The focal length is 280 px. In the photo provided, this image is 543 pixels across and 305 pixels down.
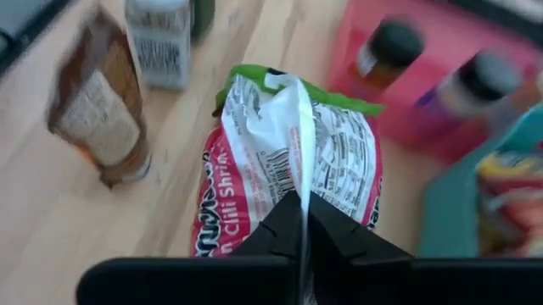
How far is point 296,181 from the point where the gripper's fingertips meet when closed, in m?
0.012

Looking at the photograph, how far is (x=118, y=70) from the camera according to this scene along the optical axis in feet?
0.520

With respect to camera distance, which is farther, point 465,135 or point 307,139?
point 465,135

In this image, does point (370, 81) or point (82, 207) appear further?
point (370, 81)

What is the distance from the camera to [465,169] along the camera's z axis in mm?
235

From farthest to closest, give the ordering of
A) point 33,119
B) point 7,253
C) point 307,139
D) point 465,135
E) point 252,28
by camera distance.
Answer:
point 252,28
point 465,135
point 33,119
point 7,253
point 307,139

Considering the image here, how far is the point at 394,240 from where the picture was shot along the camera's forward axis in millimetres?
264

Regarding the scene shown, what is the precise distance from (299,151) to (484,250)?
23.5 centimetres

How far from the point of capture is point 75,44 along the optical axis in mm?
133

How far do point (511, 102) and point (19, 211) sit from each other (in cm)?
42.3

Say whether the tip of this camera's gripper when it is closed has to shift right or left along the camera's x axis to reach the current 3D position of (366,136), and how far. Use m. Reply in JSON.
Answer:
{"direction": "right", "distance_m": 0.035}

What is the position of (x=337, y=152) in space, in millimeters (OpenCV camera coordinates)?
(29, 0, 123)

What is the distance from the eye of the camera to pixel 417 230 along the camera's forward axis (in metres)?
0.275

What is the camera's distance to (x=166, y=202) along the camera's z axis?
0.226 metres

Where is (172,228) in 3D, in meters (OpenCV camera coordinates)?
(-0.081, 0.060, 0.219)

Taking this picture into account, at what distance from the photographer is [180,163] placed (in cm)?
24.3

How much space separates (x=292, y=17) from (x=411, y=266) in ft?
1.247

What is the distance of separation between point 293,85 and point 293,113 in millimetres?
17

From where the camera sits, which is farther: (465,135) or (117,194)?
(465,135)

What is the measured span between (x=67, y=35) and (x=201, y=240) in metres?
0.281

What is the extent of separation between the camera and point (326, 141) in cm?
12.3

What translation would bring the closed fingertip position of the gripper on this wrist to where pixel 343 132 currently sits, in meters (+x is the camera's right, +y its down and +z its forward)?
(0.022, -0.028, 0.020)

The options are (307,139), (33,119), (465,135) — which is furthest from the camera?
(465,135)

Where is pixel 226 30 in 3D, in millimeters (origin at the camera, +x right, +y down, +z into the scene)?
(-55, -147, 323)

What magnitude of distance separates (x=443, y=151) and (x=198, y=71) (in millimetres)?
288

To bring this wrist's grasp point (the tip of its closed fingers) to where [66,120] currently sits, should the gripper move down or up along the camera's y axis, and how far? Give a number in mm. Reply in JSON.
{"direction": "up", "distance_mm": 34}

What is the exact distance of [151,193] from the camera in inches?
8.88
